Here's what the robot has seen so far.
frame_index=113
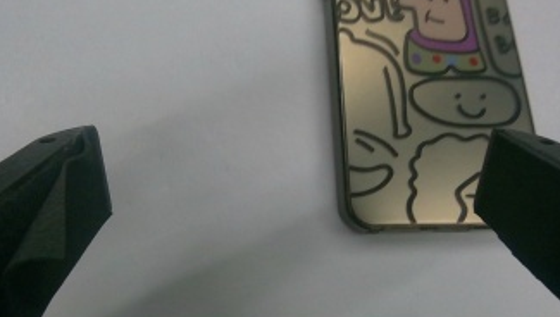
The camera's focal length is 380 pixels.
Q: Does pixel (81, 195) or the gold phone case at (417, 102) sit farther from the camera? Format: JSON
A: {"result": "gold phone case at (417, 102)"}
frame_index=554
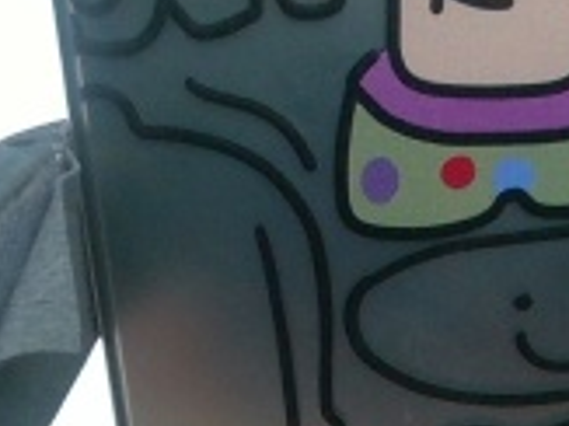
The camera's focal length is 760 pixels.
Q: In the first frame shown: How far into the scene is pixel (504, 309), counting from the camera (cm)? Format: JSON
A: {"result_cm": 13.5}
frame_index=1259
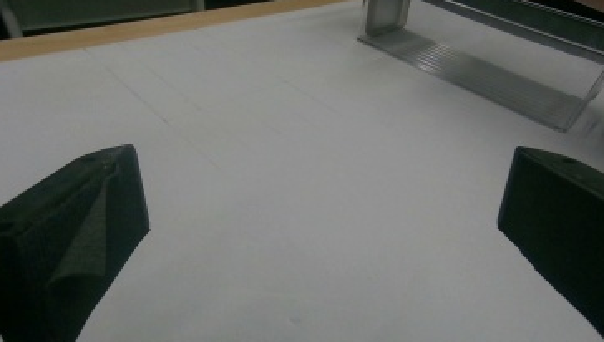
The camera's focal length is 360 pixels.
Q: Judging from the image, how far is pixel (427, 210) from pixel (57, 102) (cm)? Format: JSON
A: {"result_cm": 28.4}
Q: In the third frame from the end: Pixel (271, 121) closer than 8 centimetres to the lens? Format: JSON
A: {"result": false}
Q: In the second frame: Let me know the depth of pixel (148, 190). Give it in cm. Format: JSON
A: {"result_cm": 7.7}
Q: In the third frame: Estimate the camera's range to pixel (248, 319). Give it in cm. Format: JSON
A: {"result_cm": 16.3}
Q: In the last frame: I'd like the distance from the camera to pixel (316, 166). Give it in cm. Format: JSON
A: {"result_cm": 25.3}
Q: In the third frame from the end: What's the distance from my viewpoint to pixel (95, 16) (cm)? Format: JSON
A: {"result_cm": 14.6}
